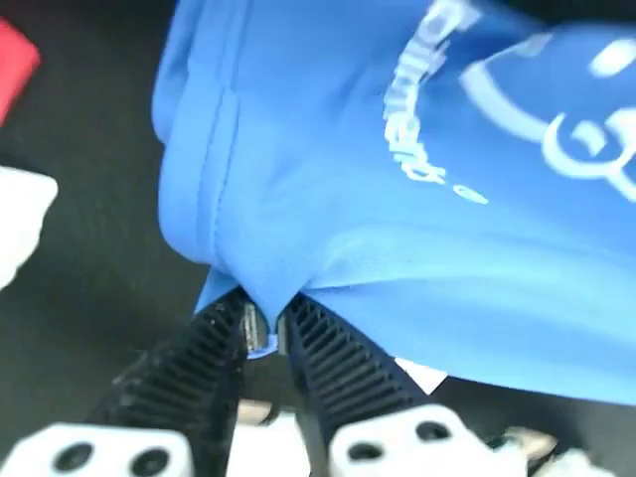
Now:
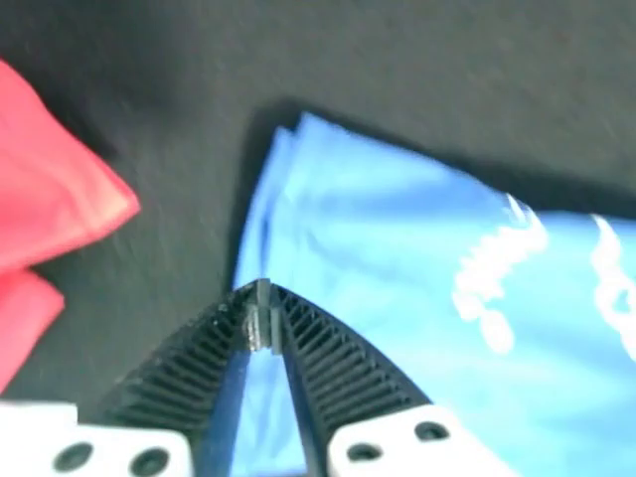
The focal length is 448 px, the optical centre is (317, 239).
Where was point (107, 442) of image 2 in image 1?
on the gripper
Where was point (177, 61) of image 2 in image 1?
out of view
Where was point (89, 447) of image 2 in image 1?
on the gripper
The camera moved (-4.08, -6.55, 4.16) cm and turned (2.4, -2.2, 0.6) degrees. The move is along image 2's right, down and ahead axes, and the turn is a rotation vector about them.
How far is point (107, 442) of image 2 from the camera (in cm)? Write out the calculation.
Same point in image 1: it moves with the camera, so can't triangulate
Depth by eye ≈ 7.1 cm
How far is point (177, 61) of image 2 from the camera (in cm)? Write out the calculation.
Same point in image 1: out of view, so can't triangulate
Depth by eye ≈ 16.3 cm
